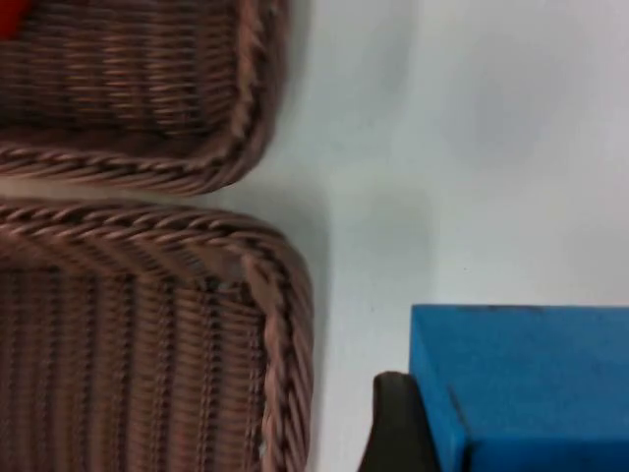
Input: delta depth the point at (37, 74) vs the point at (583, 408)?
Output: The additional distance from the camera to the point at (37, 74), beyond the point at (583, 408), is 22.7 cm.
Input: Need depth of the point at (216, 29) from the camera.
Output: The z-distance from the camera to the point at (216, 29) is 29.0 cm.
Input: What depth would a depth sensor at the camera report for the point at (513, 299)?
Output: The camera is separated from the point at (513, 299) by 28.0 cm.
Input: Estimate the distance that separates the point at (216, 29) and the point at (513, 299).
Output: From the point at (216, 29) to the point at (513, 299) it is 19.0 cm.
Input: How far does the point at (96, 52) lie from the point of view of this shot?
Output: The point at (96, 52) is at a depth of 30.5 cm.
